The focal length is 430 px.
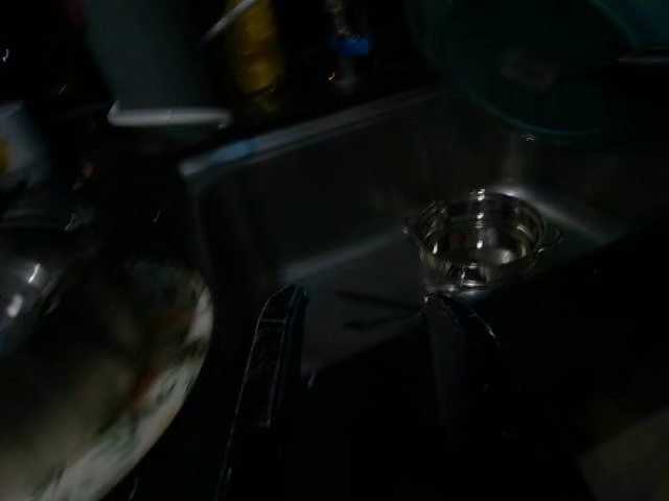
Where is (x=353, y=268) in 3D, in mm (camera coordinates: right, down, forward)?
(25, 27, 587)

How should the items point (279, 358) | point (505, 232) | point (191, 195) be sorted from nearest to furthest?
point (279, 358)
point (191, 195)
point (505, 232)

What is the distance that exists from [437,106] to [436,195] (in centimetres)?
12.4

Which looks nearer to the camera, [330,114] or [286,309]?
[286,309]

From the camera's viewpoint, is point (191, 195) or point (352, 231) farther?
point (352, 231)

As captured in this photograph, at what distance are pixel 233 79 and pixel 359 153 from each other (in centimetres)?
19.5

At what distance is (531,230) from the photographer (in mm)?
569

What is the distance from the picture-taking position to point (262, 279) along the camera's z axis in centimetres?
55.3

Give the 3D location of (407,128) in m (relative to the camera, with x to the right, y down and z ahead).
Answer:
(0.094, -0.158, 0.552)

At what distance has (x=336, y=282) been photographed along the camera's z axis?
57.2 centimetres

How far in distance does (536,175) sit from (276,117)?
0.378 metres

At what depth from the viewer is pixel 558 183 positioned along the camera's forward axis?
589mm

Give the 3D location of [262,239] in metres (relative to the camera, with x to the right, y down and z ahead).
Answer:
(-0.092, -0.012, 0.538)

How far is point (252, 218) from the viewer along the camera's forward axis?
1.704ft

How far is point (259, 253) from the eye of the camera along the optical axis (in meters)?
0.543

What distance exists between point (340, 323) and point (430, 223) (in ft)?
0.637

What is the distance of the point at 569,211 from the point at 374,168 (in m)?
0.279

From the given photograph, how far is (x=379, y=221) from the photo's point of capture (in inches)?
23.62

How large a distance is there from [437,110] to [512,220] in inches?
7.21

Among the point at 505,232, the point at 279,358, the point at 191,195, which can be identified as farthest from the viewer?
the point at 505,232

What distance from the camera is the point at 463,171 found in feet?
1.990

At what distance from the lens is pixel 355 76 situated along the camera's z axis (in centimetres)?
58.8

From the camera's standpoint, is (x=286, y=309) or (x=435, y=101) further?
(x=435, y=101)
